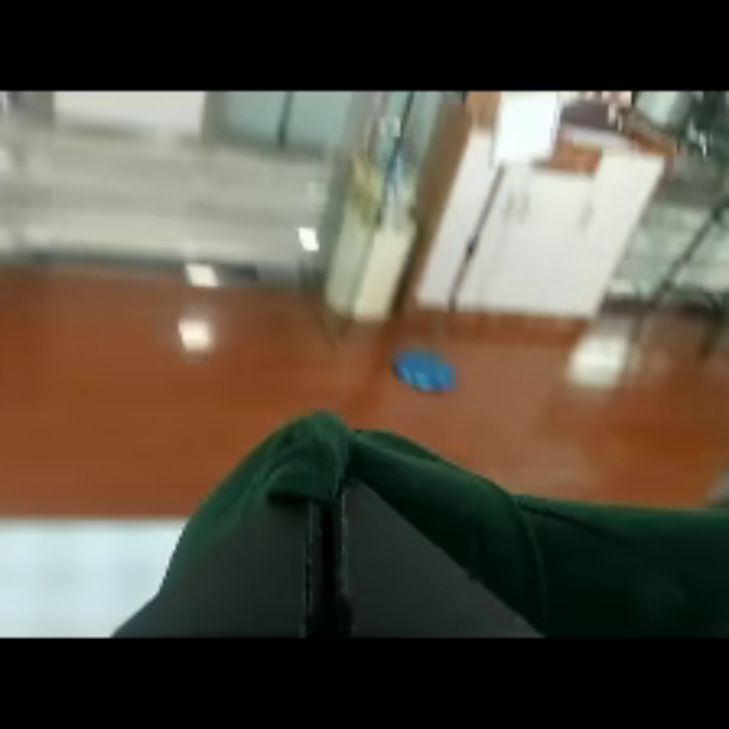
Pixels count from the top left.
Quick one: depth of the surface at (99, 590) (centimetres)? 80.3
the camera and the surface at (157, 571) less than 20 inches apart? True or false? false
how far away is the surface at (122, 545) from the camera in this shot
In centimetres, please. 86.4
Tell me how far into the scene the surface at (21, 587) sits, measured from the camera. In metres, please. 0.783
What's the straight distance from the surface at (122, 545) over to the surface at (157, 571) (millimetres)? 54
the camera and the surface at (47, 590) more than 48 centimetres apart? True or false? true
